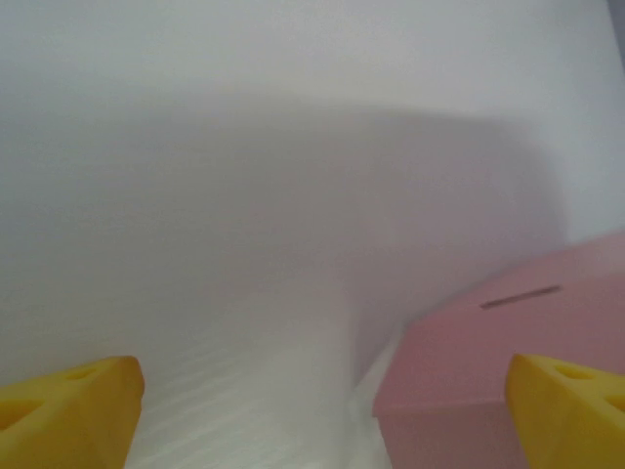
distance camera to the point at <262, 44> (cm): 14.4
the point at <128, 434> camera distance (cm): 8.9
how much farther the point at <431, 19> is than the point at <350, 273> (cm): 7.3
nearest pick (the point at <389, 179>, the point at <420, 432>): point at <420, 432>
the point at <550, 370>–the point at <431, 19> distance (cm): 21.8
